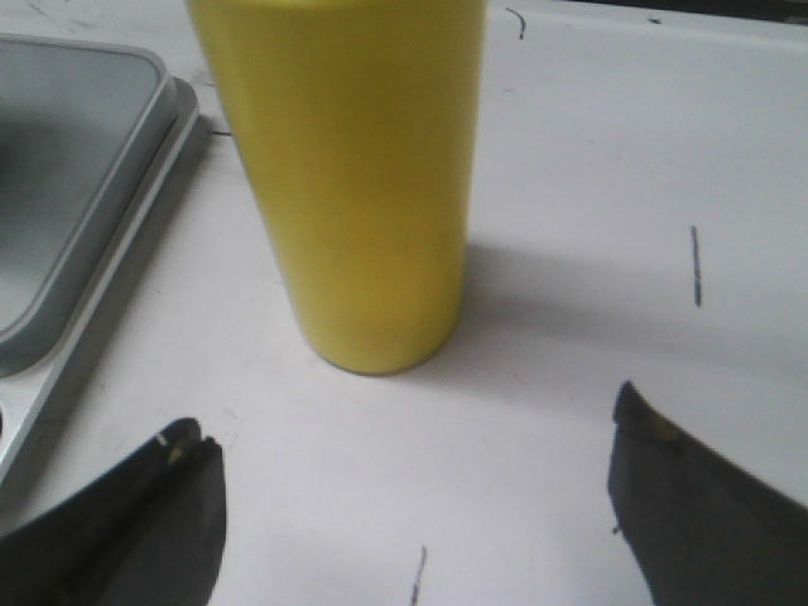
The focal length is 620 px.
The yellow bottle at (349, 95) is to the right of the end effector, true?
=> no
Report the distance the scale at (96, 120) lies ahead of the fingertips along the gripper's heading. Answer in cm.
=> That'd be 15.3 centimeters.
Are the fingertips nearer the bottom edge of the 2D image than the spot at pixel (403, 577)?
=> No.
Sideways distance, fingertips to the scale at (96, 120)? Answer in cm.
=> Best guess: 12.3 centimeters left.
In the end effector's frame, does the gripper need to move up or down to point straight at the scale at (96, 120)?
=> Go up.
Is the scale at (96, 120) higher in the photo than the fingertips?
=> Yes.
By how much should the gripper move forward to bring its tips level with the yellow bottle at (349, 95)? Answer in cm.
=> 2.9 centimeters along the approach axis.
